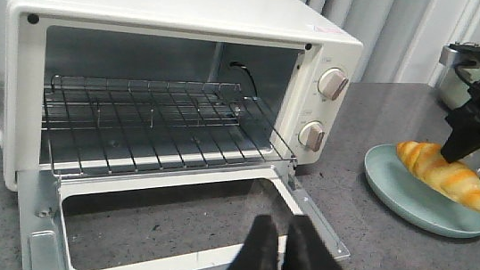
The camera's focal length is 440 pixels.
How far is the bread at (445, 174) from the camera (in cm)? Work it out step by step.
Physical span ≈ 4.6 cm
Edges: (435, 190), (454, 162)
Span in the image = √((454 − 435)² + (190 − 162)²) = 34 px
Depth = focal length × physical span / span in the image = 440 × 4.6 / 34 = 59.5 cm
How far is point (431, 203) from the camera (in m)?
0.637
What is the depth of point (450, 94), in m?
1.024
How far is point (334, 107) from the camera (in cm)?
53.5
